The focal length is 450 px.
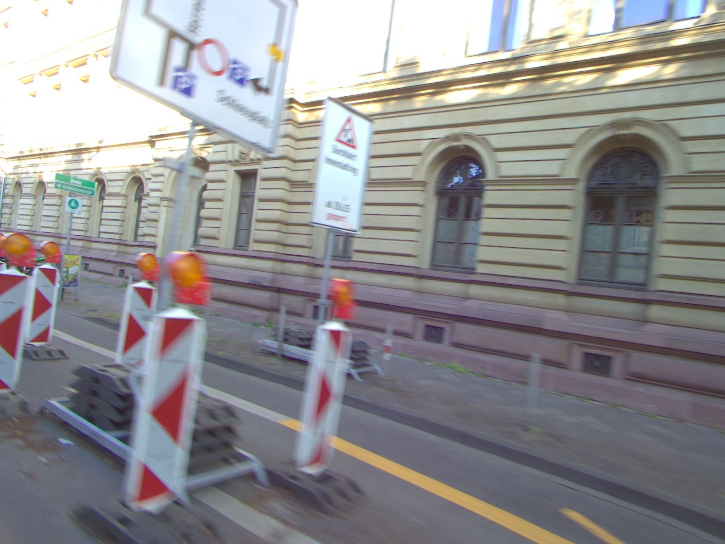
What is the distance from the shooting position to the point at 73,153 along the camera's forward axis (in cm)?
2160

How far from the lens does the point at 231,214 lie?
42.9 ft

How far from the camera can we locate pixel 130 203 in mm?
19093

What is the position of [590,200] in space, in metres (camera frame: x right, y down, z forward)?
(4.26, -1.29, 8.22)

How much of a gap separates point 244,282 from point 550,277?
24.9 ft

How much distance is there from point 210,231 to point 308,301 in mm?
4122

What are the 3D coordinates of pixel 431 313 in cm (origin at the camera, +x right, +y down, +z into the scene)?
(143, 84, 913)

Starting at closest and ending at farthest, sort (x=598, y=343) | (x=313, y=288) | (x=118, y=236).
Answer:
(x=598, y=343), (x=313, y=288), (x=118, y=236)

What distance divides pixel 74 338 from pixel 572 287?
891 cm

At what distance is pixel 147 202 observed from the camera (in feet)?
55.9

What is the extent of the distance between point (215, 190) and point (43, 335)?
24.9 feet

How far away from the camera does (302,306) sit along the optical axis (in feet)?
36.6

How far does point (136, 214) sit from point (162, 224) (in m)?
3.54

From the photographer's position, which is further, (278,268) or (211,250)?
(211,250)

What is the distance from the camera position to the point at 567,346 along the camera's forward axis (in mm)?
7578

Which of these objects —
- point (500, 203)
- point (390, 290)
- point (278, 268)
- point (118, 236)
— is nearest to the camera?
point (500, 203)

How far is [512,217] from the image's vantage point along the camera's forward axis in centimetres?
850

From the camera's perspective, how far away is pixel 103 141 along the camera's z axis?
19.5m

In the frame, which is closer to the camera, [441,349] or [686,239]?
[686,239]

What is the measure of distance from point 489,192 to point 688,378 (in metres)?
4.53

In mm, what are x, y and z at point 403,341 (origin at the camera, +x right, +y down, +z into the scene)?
(875, 1411, 9416)

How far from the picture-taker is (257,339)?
962cm

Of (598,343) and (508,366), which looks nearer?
(598,343)
